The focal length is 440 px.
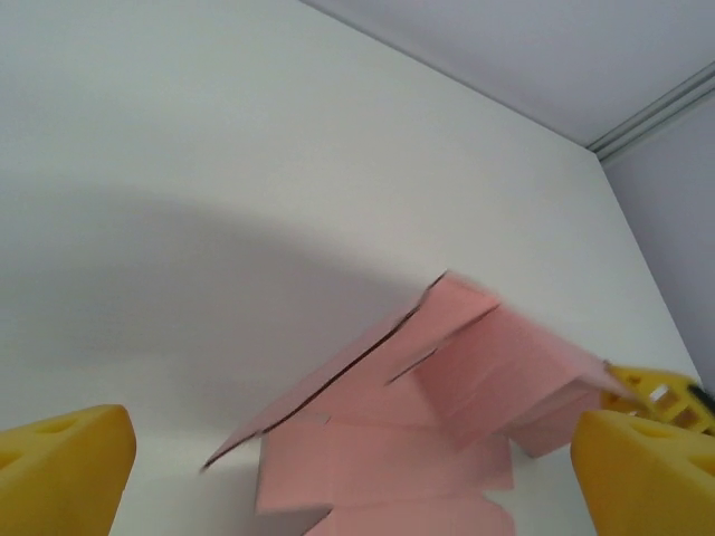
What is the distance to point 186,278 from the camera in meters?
0.259

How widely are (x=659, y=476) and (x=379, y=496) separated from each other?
0.662 feet

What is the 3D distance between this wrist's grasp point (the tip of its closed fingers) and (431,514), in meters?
0.209

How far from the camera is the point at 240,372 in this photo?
253 millimetres

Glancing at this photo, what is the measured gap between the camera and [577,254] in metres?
0.562

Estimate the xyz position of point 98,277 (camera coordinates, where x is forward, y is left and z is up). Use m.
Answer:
(0.232, 0.136, -0.005)

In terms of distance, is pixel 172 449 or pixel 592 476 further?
pixel 172 449

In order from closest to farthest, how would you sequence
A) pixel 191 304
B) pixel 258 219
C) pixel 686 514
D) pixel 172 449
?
pixel 686 514 → pixel 172 449 → pixel 191 304 → pixel 258 219

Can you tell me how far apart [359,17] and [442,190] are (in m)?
0.256

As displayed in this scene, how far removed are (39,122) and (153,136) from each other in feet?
0.202

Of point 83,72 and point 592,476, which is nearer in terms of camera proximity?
point 592,476

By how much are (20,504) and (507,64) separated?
71.4cm

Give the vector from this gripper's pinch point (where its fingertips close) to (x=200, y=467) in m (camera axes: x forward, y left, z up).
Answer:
(0.128, 0.080, -0.066)

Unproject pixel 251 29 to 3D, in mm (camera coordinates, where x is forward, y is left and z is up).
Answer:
(389, 91, 213)

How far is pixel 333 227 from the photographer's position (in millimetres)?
343

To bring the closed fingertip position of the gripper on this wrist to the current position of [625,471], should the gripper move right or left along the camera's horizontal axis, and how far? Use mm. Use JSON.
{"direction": "right", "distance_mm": 47}

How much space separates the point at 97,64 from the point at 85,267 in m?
0.148

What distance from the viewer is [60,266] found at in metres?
0.224

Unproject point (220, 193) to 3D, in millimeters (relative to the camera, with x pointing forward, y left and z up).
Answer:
(298, 91, 51)

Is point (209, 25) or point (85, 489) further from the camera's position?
point (209, 25)

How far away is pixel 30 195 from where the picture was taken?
0.755ft

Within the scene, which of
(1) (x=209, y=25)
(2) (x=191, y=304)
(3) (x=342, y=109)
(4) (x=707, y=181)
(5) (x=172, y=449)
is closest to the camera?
(5) (x=172, y=449)

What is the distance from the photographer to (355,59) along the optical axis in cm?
46.4

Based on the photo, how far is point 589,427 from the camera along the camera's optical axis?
0.292 feet

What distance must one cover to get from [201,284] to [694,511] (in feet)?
0.805

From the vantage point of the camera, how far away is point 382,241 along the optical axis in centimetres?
36.7

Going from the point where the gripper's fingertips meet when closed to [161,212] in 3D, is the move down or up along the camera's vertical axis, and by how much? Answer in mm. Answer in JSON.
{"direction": "up", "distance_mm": 68}
